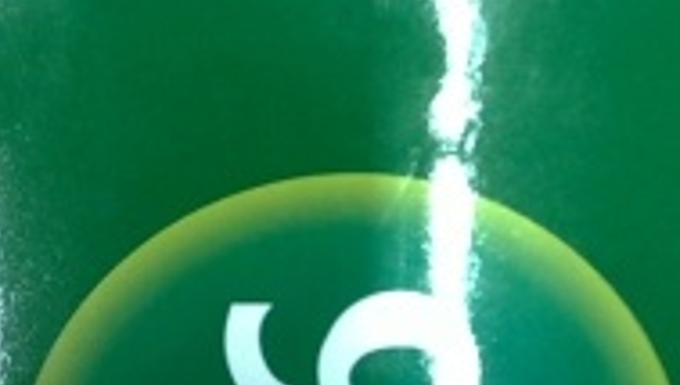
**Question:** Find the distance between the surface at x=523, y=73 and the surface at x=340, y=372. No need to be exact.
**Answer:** ~1 inch

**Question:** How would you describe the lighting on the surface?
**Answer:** Strong glare in a vertical streak

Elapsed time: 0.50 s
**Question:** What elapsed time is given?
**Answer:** 0.50 s

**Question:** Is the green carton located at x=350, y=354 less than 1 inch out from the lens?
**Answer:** Nope

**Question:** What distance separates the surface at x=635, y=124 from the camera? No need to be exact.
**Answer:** The camera is 3 inches from the surface at x=635, y=124.

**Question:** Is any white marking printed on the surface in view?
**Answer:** Yes, there are white printed shapes near the bottom of the photo.

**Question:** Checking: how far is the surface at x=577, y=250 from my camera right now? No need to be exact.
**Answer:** That's 3 inches.

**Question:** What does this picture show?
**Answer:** It shows a close-up of a shiny green surface with part of a yellow-green-edged round design and white lettering or numbering, crossed by a bright streak of glare.

